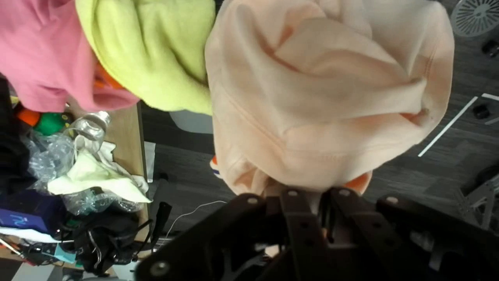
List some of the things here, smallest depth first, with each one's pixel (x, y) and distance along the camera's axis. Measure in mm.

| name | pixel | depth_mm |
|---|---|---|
| pink cloth | [46, 56] | 260 |
| yellow-green cloth | [154, 49] | 262 |
| black bag | [14, 155] | 777 |
| green ball | [49, 123] | 818 |
| clear plastic bag | [51, 157] | 836 |
| pale green cloth | [86, 172] | 928 |
| dark blue box | [30, 209] | 1039 |
| clear plastic bag | [85, 202] | 1046 |
| black bag | [104, 239] | 1140 |

